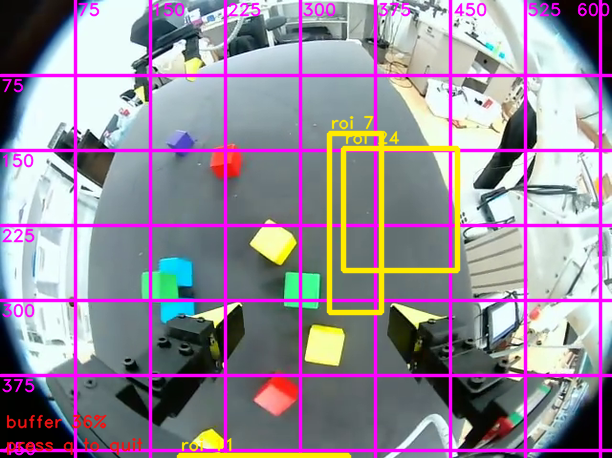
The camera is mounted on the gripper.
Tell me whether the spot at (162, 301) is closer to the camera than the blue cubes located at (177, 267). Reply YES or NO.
YES
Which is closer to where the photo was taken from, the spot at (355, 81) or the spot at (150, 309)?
spot at (150, 309)
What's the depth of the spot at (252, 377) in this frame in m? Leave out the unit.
0.170
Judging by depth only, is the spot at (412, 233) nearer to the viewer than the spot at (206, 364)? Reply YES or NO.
NO
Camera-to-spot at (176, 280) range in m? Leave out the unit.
0.176
